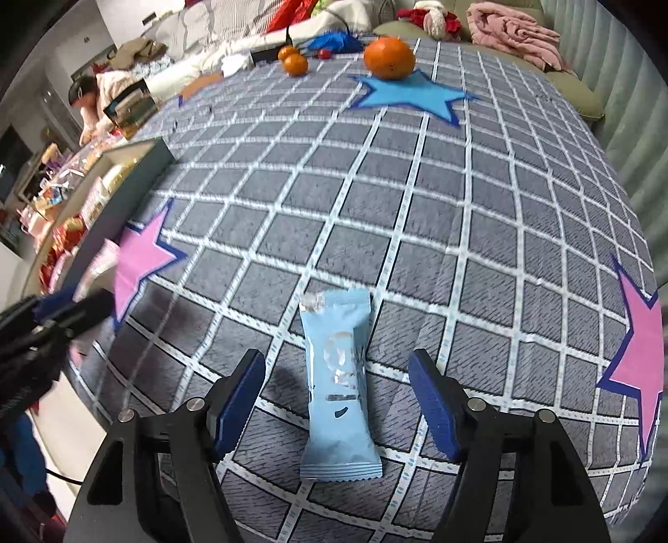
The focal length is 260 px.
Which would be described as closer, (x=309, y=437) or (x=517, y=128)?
(x=309, y=437)

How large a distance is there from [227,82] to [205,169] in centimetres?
28.1

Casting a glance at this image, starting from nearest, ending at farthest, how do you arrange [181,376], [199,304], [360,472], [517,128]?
[360,472] < [181,376] < [199,304] < [517,128]

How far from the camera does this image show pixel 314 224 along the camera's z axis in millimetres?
160

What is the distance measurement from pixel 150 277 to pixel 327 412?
0.536 ft

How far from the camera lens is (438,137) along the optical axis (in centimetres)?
18.5

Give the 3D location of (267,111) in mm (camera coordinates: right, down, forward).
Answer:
(-77, -195, 234)

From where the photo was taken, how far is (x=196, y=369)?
12.8 centimetres

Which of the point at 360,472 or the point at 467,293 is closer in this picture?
the point at 360,472

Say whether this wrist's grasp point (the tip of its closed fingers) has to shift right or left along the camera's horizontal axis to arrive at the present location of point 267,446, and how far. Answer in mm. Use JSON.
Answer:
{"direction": "left", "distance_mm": 35}

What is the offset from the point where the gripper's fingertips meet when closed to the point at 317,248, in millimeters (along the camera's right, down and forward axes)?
(-13, -58, 24)

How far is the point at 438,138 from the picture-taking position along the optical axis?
18.4 centimetres

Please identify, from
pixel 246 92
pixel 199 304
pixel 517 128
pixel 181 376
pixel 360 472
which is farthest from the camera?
pixel 246 92

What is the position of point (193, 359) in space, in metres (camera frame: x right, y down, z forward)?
(-0.084, 0.044, 0.131)

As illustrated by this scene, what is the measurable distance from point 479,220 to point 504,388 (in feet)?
0.35

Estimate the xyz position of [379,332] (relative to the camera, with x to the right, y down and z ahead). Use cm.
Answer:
(2.2, 2.4, 12.9)

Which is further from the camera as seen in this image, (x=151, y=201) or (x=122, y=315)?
(x=151, y=201)

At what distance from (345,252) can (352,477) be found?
12.0 centimetres

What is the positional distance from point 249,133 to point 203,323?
19.3 cm

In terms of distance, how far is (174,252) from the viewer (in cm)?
16.8

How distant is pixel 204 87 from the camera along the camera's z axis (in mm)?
329

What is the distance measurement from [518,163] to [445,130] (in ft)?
0.24

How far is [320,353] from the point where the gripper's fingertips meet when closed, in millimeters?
15

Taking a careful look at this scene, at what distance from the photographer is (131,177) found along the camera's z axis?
0.18 m

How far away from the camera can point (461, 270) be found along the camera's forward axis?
0.14 m

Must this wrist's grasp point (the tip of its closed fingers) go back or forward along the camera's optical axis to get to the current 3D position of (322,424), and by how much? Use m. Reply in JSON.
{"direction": "back", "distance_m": 0.026}

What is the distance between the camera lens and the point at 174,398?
121 millimetres
